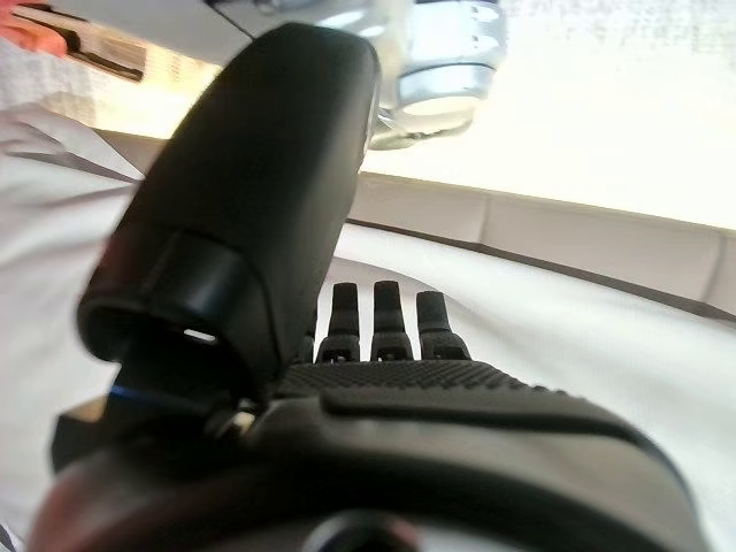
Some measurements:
[request] Looking at this photo, is the surface at (648, 397) or the surface at (683, 251) farther from where the picture was taken? Return JSON.
[reply] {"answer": "surface at (683, 251)"}
[request] Is it the surface at (17, 183) or the surface at (714, 280) that's closer to the camera? Return JSON.
[reply] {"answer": "surface at (714, 280)"}
[request] From this vantage point, how far off is the surface at (60, 335)? [mm] Return JSON.
[reply] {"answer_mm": 434}
